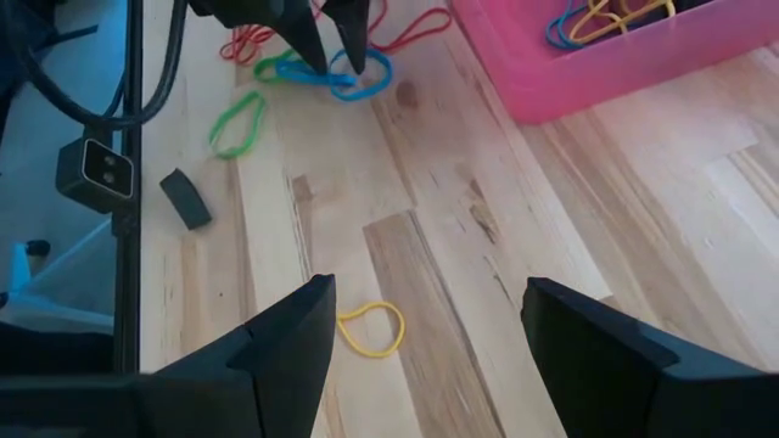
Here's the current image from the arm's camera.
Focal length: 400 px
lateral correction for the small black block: left 18cm
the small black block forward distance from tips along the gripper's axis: 20cm
